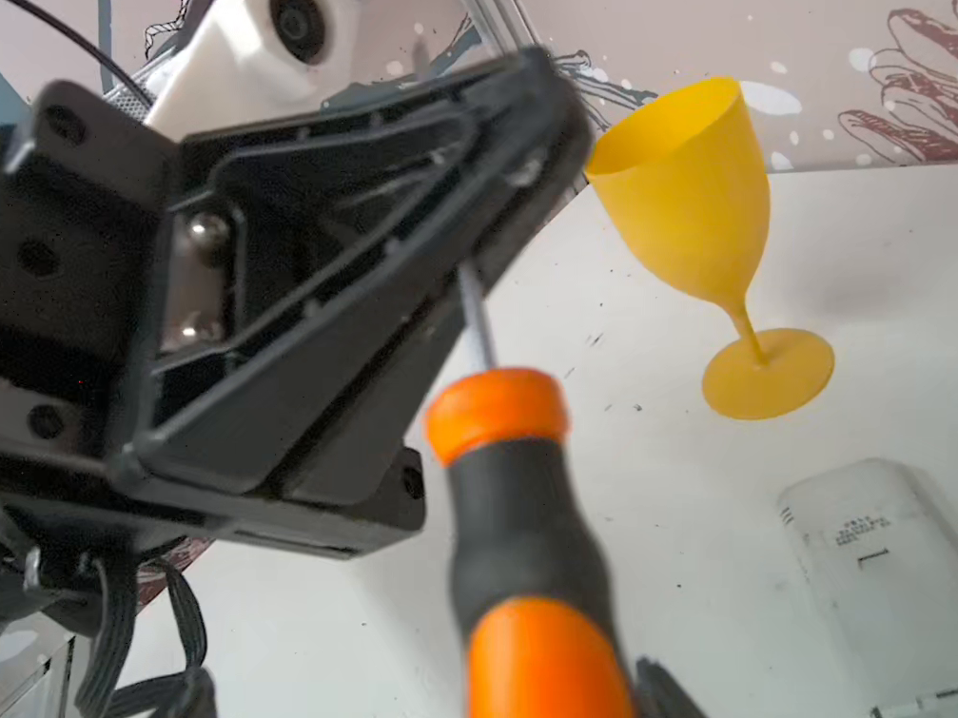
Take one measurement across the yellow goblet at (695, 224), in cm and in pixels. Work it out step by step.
True size ≈ 18.5 cm
Edge pixels: (653, 102), (764, 418)
Size in pixels = √((764 − 653)² + (418 − 102)²) = 335 px
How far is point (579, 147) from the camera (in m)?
0.093
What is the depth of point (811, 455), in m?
0.338
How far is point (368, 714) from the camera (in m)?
0.379
